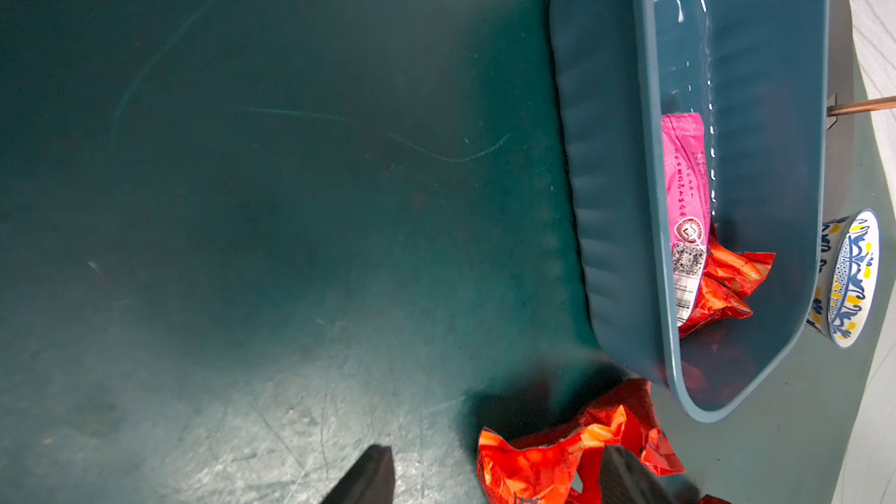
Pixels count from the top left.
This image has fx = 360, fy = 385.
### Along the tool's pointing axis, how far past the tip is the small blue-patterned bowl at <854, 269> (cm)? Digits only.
25.4

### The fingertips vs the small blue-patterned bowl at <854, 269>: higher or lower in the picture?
Lower.

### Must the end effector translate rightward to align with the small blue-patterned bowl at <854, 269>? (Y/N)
Y.

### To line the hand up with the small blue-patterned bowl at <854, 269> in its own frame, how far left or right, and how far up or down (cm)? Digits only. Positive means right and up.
(35.5, -7.2)

